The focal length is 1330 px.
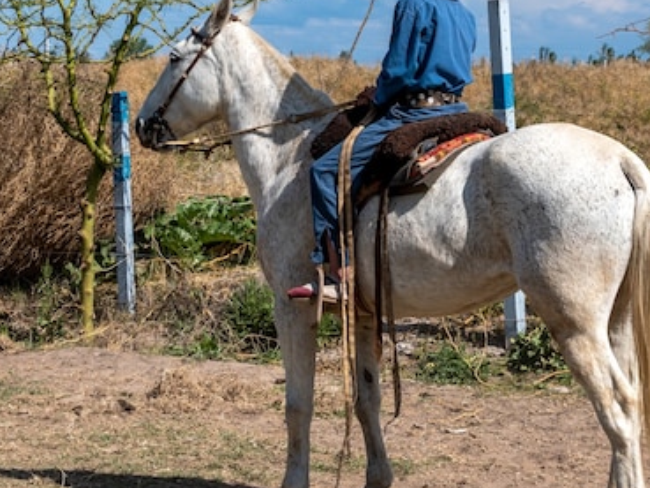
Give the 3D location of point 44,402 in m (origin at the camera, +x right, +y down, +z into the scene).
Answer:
(-1.85, 1.05, 8.93)

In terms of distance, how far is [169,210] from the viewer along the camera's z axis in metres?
12.4

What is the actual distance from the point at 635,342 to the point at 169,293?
6.08 m

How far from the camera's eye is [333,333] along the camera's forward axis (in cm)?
1016

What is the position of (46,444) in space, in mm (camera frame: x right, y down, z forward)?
(-1614, 1165, 7850)

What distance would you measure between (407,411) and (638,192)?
140 inches

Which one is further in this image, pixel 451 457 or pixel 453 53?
pixel 451 457

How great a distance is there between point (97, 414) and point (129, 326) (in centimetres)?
245

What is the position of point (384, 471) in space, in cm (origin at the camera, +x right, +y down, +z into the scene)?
(29, 109, 638)

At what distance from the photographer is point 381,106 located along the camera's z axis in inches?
243

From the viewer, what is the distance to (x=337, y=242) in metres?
6.02

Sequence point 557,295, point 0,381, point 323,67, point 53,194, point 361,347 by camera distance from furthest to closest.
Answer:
point 323,67 > point 53,194 > point 0,381 > point 361,347 > point 557,295

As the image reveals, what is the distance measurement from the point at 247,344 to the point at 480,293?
4879 mm

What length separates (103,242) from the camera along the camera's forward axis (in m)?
11.8

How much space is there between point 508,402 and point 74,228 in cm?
470

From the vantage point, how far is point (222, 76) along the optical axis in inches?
263

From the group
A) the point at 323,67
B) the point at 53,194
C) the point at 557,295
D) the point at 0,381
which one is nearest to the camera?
the point at 557,295

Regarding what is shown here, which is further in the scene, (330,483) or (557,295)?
(330,483)

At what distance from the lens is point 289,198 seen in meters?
6.37

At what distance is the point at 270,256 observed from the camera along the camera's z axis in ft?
20.8

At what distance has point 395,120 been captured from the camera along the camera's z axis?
6.05 meters

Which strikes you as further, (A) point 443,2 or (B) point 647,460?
(B) point 647,460

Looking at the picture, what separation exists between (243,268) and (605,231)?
21.7 feet
